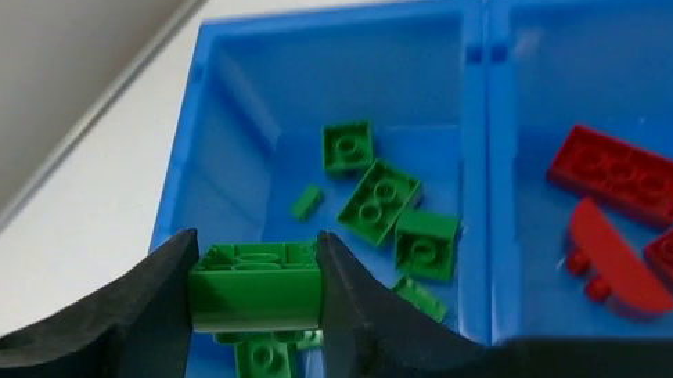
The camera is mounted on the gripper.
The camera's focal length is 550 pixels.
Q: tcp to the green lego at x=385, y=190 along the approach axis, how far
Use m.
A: 0.125 m
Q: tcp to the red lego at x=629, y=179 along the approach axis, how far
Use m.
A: 0.103 m
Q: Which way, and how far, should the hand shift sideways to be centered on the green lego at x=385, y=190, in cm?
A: right: 7.1 cm
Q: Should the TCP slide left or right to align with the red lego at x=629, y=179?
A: right
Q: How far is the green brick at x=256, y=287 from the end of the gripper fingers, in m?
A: 0.023 m
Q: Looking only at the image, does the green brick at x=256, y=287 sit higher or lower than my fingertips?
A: lower
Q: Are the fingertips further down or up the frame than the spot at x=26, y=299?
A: up
